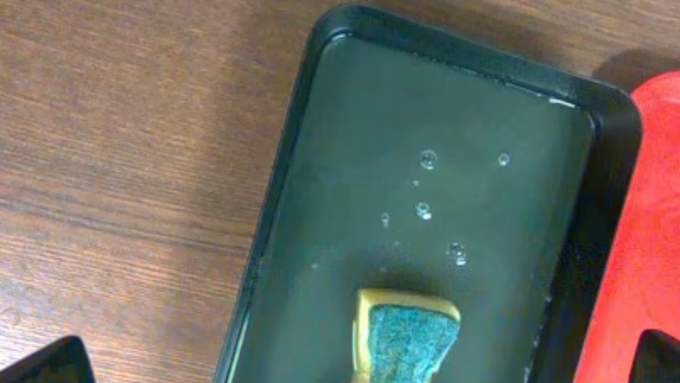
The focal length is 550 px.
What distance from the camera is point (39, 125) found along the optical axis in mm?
301

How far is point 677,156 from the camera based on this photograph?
1.092 ft

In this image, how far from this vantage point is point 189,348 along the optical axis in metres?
0.316

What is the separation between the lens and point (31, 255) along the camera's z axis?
30.5 centimetres

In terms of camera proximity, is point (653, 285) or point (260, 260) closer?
point (260, 260)

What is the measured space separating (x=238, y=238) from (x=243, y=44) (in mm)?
109

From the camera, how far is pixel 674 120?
1.085 feet

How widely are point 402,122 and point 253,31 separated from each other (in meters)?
0.099

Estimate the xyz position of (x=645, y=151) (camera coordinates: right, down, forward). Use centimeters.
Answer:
(19.1, -2.5, 33.0)

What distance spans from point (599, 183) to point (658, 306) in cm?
9.6

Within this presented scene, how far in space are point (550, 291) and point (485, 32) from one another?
16.1cm

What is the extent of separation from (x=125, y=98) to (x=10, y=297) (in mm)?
124

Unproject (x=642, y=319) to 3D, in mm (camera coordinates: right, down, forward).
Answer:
(191, 81, 338)

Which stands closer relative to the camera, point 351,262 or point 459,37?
point 459,37

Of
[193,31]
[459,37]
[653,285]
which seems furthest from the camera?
[653,285]

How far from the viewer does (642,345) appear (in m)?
0.092

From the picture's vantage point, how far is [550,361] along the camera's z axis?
0.317m

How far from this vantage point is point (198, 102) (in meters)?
0.308

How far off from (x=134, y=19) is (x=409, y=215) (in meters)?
0.189

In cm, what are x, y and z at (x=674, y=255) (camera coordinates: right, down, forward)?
(21.2, 4.1, 33.7)

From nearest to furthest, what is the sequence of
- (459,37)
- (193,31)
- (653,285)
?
1. (459,37)
2. (193,31)
3. (653,285)

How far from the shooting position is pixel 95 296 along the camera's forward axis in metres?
0.309
